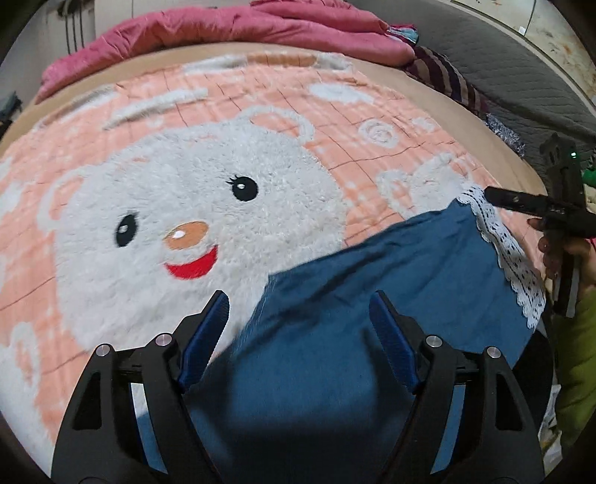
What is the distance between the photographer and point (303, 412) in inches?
4.01

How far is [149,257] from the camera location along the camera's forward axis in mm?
150

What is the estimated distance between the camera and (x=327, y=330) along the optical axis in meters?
0.14

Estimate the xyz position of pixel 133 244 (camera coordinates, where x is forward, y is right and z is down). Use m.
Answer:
(0.152, -0.133, 0.005)

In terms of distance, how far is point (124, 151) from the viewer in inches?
7.85

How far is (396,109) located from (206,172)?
1.261ft

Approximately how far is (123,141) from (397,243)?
0.33 meters

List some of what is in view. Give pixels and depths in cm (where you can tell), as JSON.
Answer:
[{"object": "lime-green sleeve", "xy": [577, 353]}, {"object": "blue cotton pants", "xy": [348, 310], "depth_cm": 14.6}, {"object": "crumpled pink quilt", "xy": [231, 29]}]

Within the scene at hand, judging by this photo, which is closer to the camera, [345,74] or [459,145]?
[459,145]

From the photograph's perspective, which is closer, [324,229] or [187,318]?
[187,318]

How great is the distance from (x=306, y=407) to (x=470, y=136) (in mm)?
688

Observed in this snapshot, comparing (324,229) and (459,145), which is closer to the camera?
(324,229)

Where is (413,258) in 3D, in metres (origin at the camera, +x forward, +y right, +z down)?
(0.176, 0.097, 0.018)

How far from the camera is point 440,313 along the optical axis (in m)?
0.15

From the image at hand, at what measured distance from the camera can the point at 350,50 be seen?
24.52 inches

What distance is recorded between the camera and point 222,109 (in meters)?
0.27

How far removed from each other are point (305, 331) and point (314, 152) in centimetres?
19.2

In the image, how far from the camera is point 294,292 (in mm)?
139
